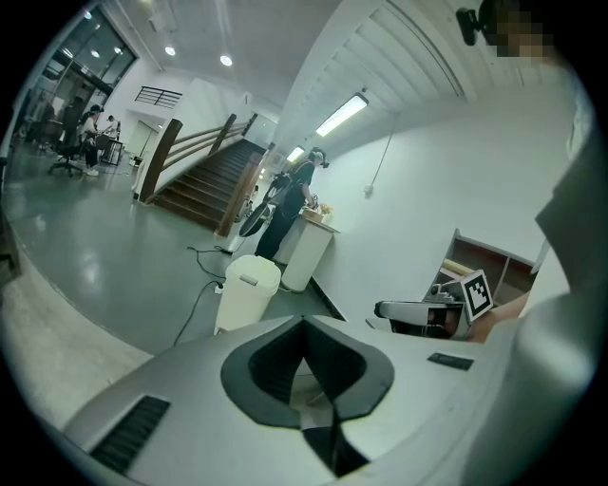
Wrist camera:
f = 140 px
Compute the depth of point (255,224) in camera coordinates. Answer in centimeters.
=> 139.6cm
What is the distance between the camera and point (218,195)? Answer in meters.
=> 2.494m
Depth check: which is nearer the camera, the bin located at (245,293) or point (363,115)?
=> The bin located at (245,293)
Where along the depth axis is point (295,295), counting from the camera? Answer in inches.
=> 57.3in
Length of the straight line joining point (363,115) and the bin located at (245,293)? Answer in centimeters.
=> 307.1cm
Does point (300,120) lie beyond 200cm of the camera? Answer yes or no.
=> Yes
